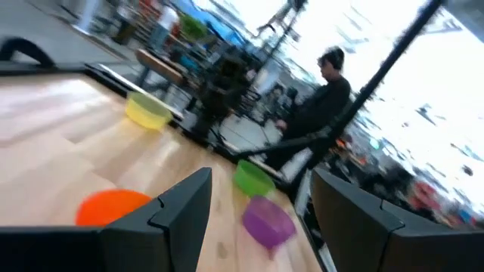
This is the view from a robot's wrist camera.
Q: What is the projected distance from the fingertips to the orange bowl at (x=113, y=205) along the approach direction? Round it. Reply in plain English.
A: Ignoring sideways offset, the orange bowl at (x=113, y=205) is ahead of the fingertips along the approach axis by 0.16 m.
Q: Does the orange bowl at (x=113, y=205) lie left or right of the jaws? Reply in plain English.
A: In the photo, the orange bowl at (x=113, y=205) is found to the left of the gripper.
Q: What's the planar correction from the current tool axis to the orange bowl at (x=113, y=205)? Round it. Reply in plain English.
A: To center the orange bowl at (x=113, y=205) on the tool axis, the gripper moves 0.17 m to the left and 0.12 m down.
